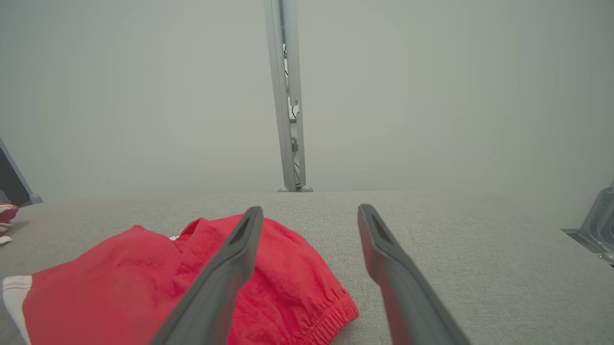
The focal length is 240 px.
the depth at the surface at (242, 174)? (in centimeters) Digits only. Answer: 73.0
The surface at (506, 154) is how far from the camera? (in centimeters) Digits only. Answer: 62.2
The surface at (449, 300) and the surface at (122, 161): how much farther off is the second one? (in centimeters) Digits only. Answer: 51.2
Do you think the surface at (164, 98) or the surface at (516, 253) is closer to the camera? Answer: surface at (516, 253)
